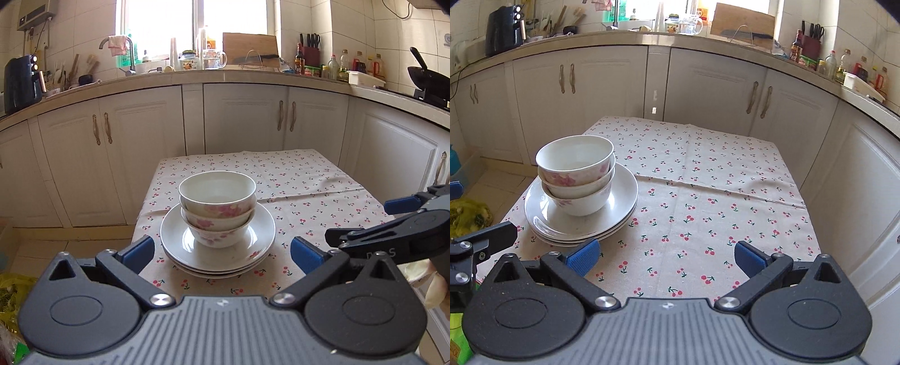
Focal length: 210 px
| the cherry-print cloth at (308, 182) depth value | 527 mm |
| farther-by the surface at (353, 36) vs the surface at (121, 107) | 144 mm |
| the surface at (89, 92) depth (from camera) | 668 mm |
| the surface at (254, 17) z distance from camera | 1096 mm |
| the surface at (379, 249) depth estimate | 103 mm |
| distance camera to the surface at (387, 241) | 97 mm |
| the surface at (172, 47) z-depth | 1010 mm |
